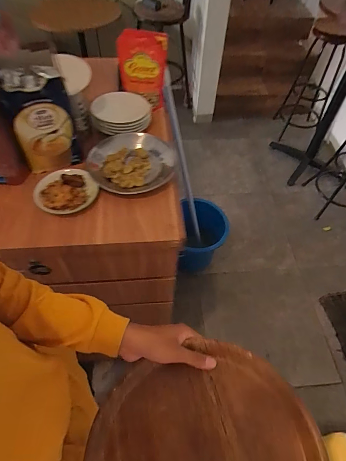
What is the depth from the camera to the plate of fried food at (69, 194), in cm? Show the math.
Opposite edges: (33, 191), (98, 191)
Actual size across the line of sight ≈ 14.7 cm
Size in the image = 98 - 33 = 65 px
Focal length ≈ 300 px
Distance from the camera = focal length * actual size / size in the image = 300 * 14.7 / 65 = 67.8 cm
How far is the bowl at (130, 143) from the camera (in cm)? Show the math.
Opposite edges: (86, 164), (175, 164)
Actual size across the line of sight ≈ 21.9 cm
Size in the image = 175 - 86 = 89 px
Distance from the camera = focal length * actual size / size in the image = 300 * 21.9 / 89 = 73.8 cm
